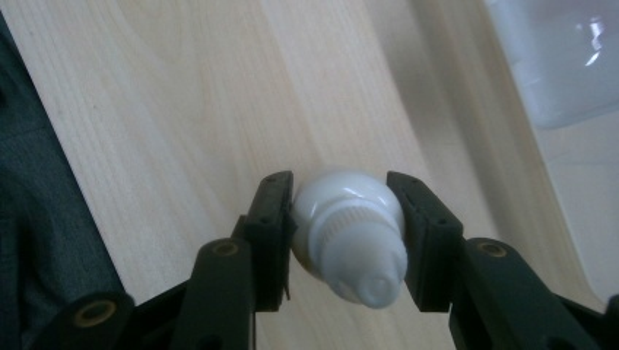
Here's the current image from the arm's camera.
In this image, the depth of pixel (405, 24) is roughly 15.3 centimeters.
Pixel (596, 162) is at a depth of 16.4 centimeters.
Straight-line distance, pixel (70, 29) to pixel (405, 24): 15.4 centimeters.
Along the camera's viewing axis, pixel (70, 29) is 14.1 centimeters out.
